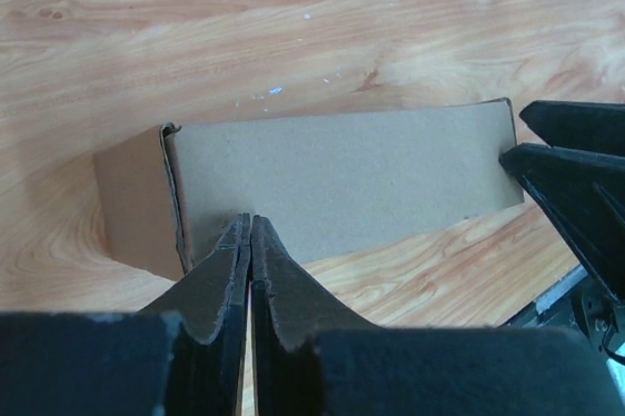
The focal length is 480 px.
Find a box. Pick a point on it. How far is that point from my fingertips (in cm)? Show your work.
Where the fingertips would meet: pixel (248, 225), depth: about 14.9 cm
Box: pixel (360, 180), depth: about 17.6 cm
Forward = object depth - fingertip depth = 17.6 - 14.9 = 2.7 cm
Right of the fingertips: about 4.1 cm
Down from the fingertips: about -1.3 cm
Straight-line distance = sqrt(forward^2 + right^2 + down^2) = sqrt(2.7^2 + 4.1^2 + (-1.3)^2) = 5.1 cm
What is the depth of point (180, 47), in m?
0.246
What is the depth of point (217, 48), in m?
0.257
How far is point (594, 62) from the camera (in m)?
0.462
